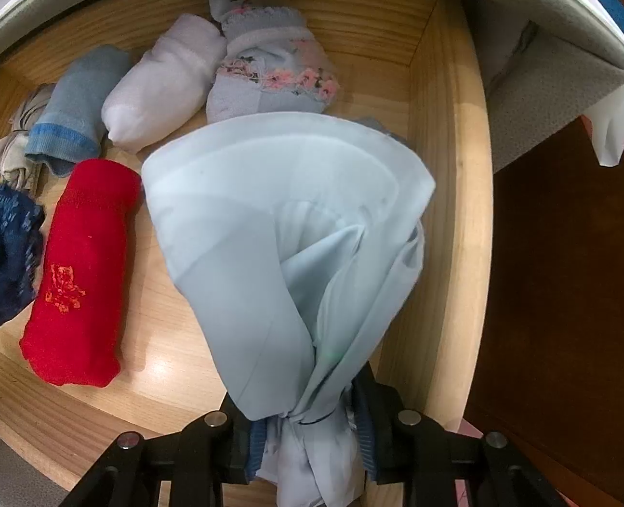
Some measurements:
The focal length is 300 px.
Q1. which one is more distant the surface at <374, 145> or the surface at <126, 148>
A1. The surface at <126, 148>

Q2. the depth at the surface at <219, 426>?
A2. Around 2.6 inches

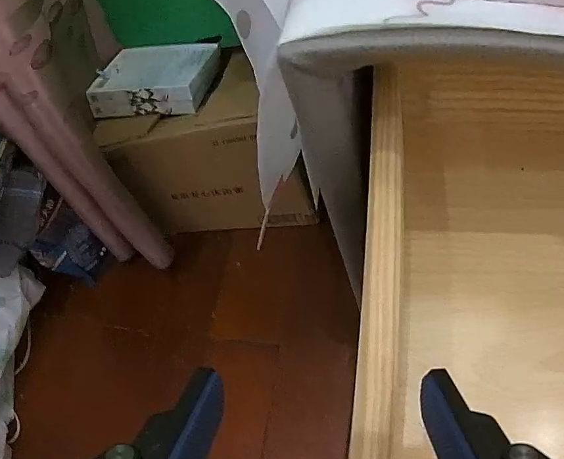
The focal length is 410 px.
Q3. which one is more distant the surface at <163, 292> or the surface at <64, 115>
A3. The surface at <163, 292>

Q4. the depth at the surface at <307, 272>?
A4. Around 25.1 inches

